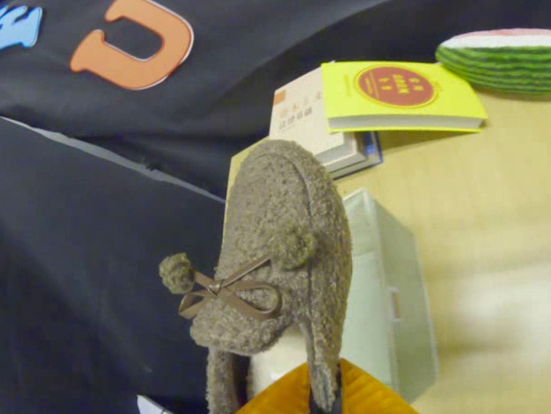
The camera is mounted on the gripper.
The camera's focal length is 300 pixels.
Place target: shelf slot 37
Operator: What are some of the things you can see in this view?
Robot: A fuzzy slipper, books, foam letters, a watermelon-like item and a pale box
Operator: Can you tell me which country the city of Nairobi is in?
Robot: Nairobi is in Kenya.
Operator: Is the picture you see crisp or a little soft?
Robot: A little soft and grainy
Operator: Where along the depth axis is the point at (457,63), counting from the camera? Use cm.
Robot: 39.5 cm
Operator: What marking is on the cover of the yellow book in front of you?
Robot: A reddish oval with yellow lettering
Operator: I need to know which of the wooden table near (514,183) and the point at (108,316) is farther from the camera.
Robot: The point at (108,316)
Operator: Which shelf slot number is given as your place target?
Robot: The place target is shelf slot 37.
